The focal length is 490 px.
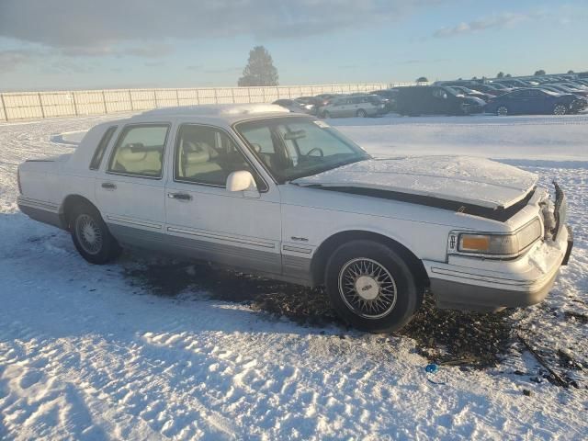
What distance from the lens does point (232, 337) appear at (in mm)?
3830

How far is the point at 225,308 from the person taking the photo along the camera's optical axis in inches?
173

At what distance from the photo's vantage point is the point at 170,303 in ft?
14.8

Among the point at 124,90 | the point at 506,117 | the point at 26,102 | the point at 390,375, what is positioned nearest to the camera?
the point at 390,375

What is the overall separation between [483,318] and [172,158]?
3130 millimetres

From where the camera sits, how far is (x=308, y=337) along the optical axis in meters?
3.83

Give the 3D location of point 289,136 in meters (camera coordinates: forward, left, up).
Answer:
(4.78, 0.04, 0.82)

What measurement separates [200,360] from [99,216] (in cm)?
266

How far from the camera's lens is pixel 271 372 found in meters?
3.33

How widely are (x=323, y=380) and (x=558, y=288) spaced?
2625mm

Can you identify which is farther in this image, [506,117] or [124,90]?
[124,90]

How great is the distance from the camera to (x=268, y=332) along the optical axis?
3.93 meters

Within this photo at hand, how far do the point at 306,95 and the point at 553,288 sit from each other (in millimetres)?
58264

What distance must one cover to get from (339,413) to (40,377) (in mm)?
2021

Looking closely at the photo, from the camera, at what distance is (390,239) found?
362 centimetres

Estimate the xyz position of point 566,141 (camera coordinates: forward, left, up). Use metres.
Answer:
(13.56, -7.56, 2.20)

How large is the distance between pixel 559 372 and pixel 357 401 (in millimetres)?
1396

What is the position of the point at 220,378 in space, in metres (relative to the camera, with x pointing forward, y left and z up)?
(3.25, 0.49, -1.05)

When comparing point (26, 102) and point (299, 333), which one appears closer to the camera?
point (299, 333)

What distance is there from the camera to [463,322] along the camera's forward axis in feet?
13.1

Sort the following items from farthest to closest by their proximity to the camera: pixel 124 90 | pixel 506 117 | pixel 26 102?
pixel 124 90 → pixel 26 102 → pixel 506 117

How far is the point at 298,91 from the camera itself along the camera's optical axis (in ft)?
198

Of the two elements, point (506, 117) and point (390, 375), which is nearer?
point (390, 375)
